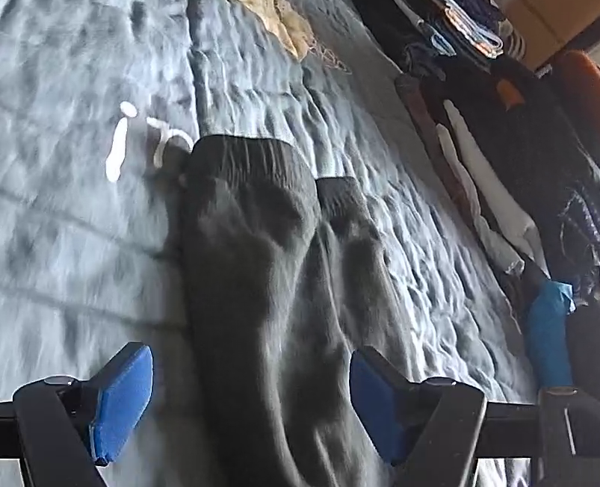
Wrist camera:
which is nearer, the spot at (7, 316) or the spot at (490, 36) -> spot at (7, 316)
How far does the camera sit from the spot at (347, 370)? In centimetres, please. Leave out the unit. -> 30.5
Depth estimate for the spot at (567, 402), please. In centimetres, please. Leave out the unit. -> 9.1
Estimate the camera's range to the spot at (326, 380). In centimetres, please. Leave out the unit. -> 29.0
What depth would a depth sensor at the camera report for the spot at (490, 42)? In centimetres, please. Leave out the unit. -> 114.4
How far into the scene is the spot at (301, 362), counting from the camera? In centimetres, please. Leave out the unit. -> 29.3
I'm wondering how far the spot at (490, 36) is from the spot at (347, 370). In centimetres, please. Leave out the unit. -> 107.1
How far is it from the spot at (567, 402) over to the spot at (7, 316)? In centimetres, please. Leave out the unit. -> 20.0
